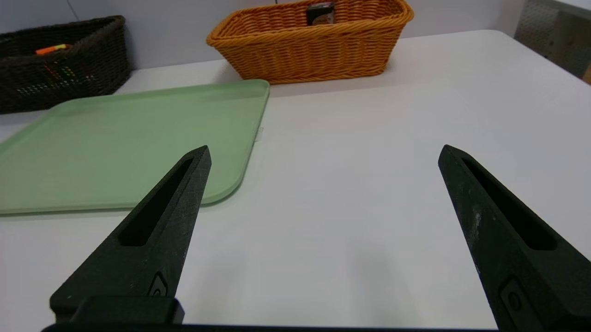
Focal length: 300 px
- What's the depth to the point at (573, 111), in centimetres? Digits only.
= 32
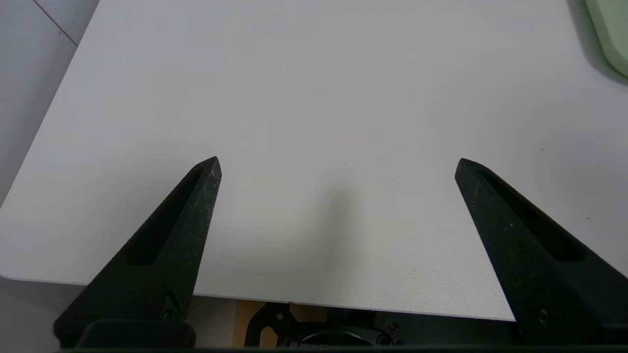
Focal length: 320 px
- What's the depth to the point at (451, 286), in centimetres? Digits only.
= 18
